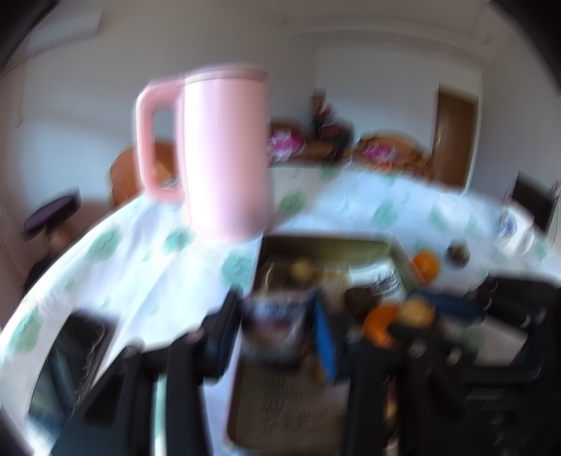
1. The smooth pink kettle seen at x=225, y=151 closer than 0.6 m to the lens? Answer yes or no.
Yes.
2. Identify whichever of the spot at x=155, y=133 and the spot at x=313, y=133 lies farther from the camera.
spot at x=313, y=133
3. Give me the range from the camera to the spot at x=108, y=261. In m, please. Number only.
0.223
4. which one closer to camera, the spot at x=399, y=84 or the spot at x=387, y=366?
spot at x=387, y=366
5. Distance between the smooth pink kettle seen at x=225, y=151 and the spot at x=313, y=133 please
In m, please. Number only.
4.324
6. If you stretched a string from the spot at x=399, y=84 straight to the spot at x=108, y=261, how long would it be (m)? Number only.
4.721
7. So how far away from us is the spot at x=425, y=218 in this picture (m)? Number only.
0.363
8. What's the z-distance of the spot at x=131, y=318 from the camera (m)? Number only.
0.169
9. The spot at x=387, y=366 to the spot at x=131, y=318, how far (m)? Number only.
0.215
